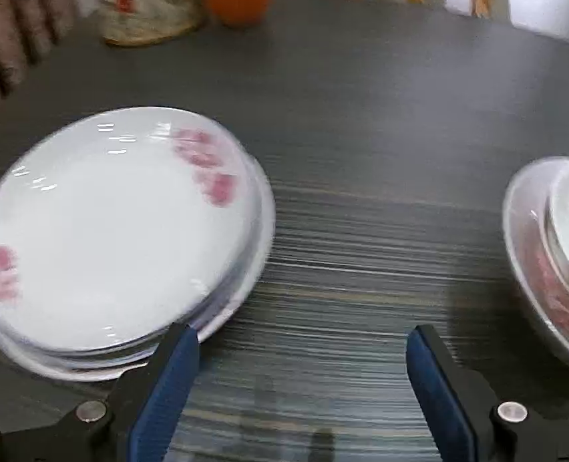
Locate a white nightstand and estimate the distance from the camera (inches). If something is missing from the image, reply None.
None
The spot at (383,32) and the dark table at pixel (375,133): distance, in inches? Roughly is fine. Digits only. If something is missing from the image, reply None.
8
